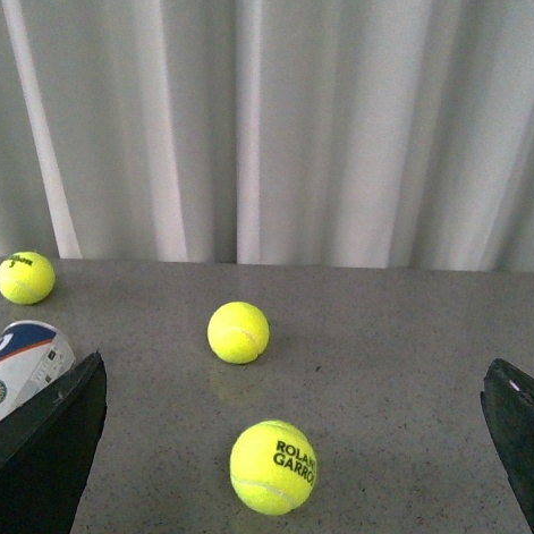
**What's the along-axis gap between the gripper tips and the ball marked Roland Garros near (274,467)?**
13.8 centimeters.

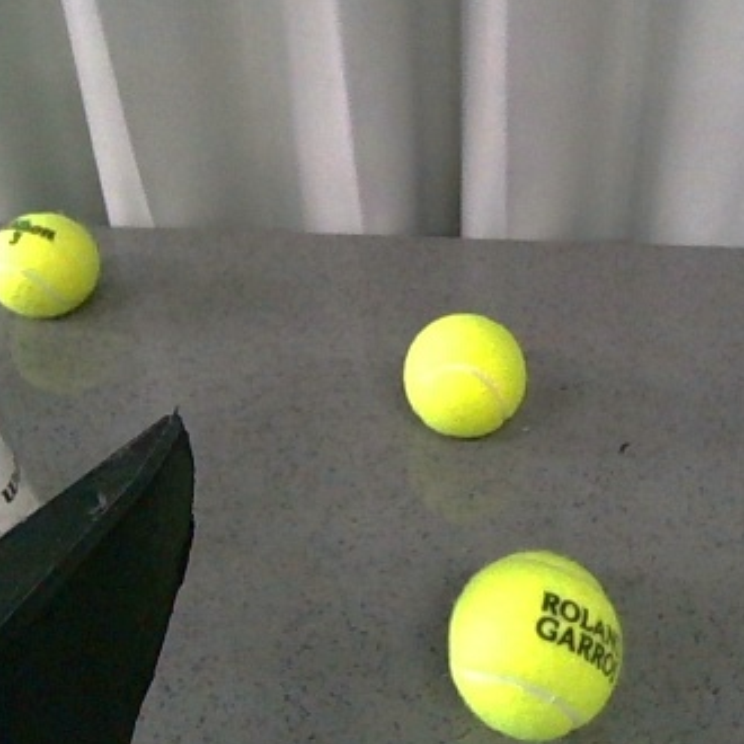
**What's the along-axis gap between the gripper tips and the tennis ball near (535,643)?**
13.7 centimeters.

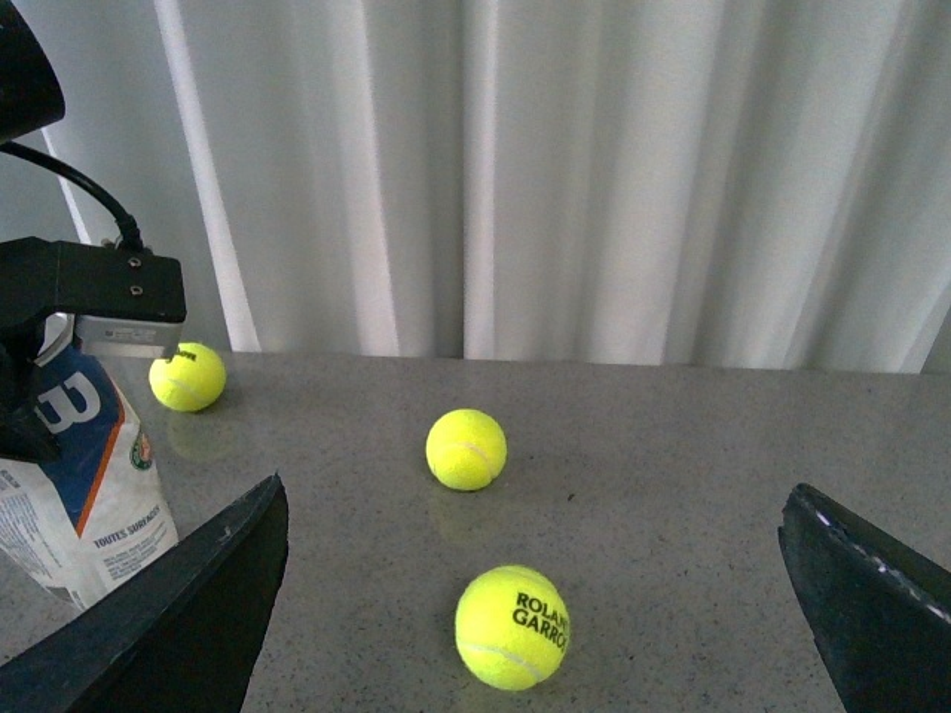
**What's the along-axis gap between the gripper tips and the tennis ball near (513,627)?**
13.6 centimeters.

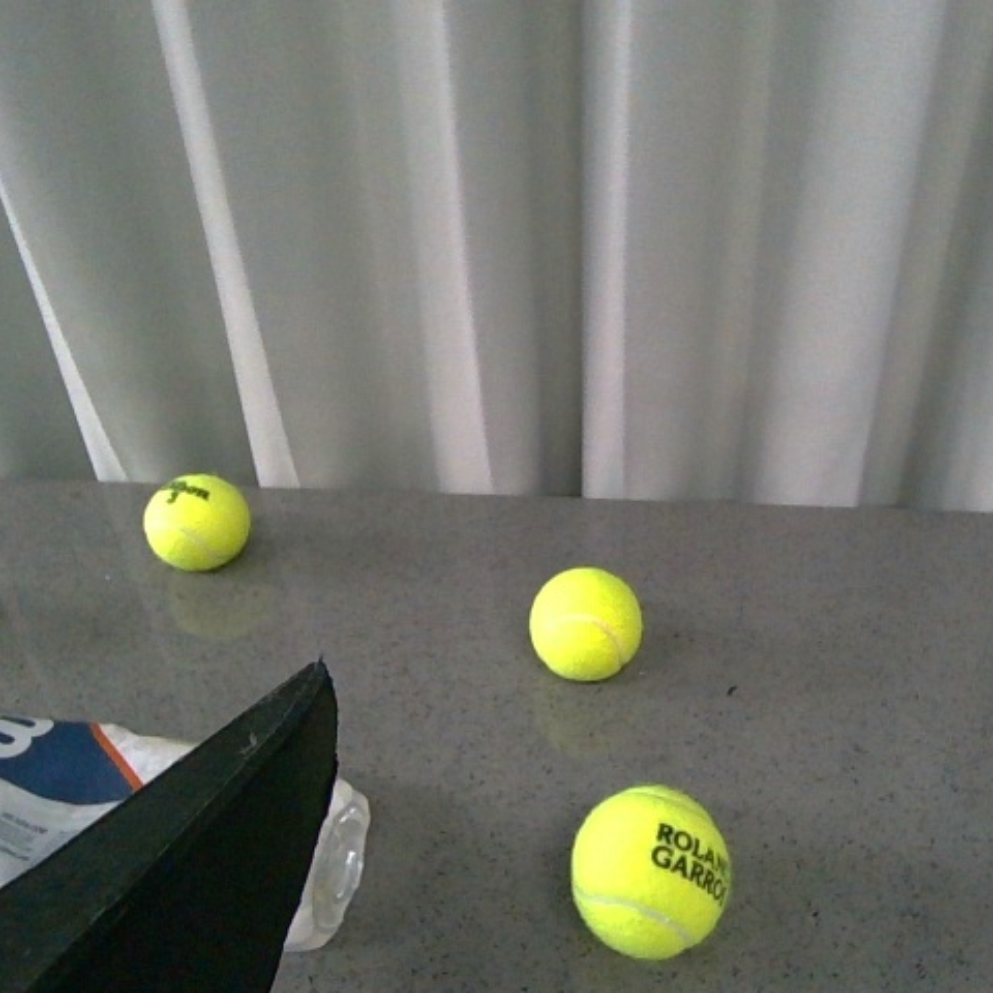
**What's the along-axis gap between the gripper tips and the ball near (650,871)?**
13.7 centimeters.

